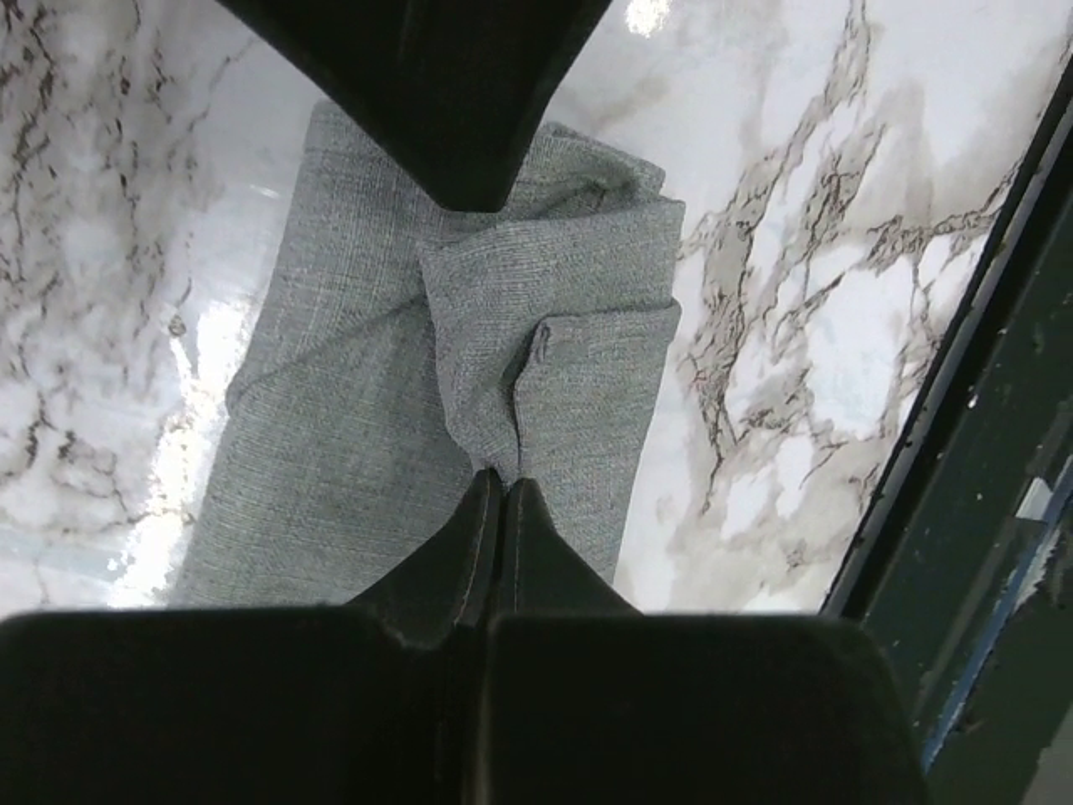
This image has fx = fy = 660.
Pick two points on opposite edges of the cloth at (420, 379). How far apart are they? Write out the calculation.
True span ≈ 9.4 cm
Edges: (254, 337), (644, 436)
Span in pixels = √((644 - 254)² + (436 - 337)²) = 402 px
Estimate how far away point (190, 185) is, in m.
0.146
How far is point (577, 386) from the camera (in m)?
0.146
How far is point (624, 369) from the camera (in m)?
0.152
